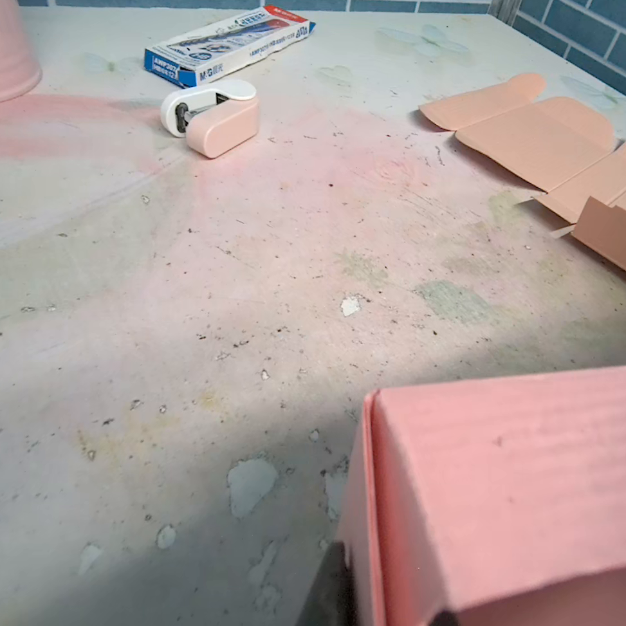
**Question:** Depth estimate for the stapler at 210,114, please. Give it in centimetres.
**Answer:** 28.9

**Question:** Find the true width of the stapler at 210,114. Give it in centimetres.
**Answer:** 6.3

